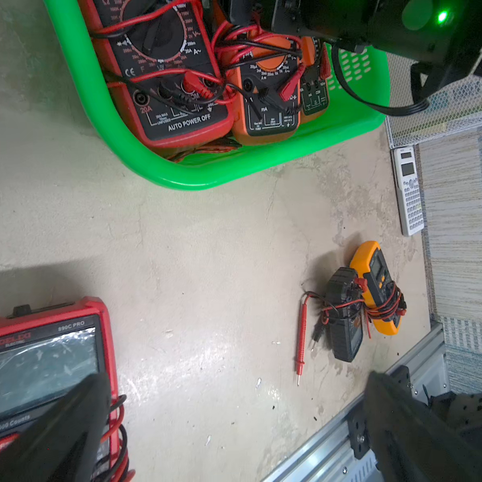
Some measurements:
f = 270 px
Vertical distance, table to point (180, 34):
3.5 inches
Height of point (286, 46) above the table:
4.9 inches
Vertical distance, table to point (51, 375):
1.9 inches
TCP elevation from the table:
7.3 inches
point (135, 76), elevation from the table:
3.2 inches
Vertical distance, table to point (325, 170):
0.0 inches
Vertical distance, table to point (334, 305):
1.5 inches
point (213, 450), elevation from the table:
0.0 inches
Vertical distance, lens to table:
10.4 inches
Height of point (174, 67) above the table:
3.4 inches
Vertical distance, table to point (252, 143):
3.5 inches
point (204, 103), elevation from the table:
3.6 inches
